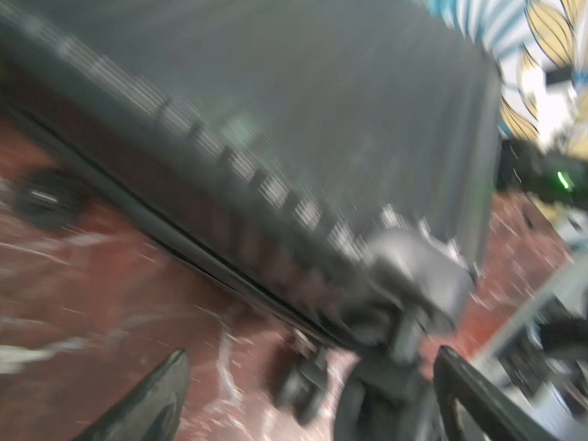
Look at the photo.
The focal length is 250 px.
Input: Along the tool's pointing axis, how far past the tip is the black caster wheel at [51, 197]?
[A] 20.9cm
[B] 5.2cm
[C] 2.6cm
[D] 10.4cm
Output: A
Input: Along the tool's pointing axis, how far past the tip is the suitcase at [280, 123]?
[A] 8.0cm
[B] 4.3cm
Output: A
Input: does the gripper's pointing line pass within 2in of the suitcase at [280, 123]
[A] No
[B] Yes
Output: A
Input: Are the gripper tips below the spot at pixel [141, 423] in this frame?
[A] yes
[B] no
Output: B
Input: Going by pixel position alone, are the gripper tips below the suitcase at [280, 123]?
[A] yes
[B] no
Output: A
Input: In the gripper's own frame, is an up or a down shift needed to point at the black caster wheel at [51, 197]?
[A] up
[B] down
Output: B
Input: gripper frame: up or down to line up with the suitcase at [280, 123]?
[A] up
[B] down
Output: A
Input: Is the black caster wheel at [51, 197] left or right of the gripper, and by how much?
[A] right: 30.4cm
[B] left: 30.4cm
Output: B
